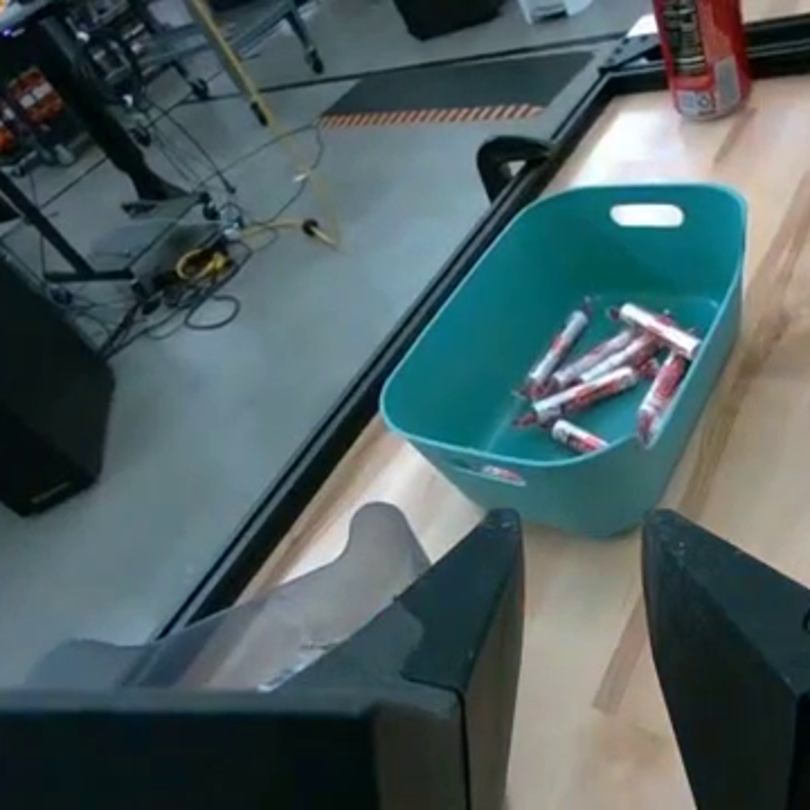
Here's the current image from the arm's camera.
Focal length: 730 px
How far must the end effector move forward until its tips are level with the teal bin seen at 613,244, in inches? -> 14.6 inches
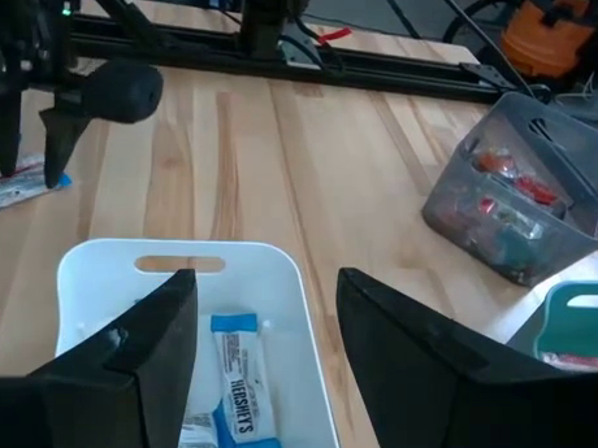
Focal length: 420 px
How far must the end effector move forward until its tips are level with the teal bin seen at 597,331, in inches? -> 7.0 inches
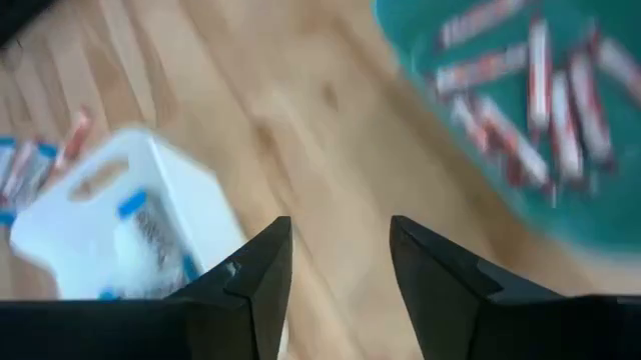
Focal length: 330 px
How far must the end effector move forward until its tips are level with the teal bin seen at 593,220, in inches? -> 2.9 inches
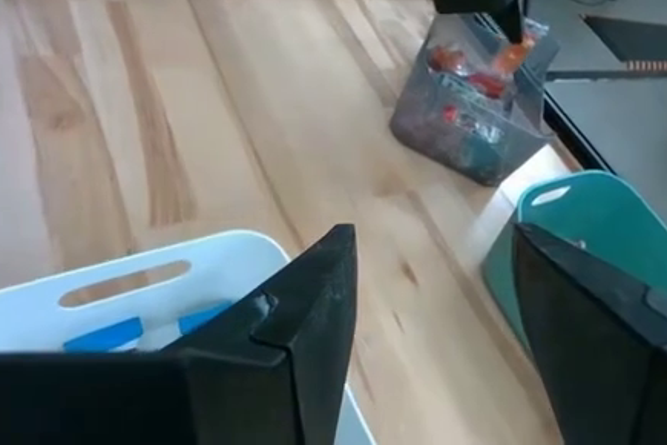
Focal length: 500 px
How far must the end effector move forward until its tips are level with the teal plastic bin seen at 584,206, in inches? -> 11.7 inches
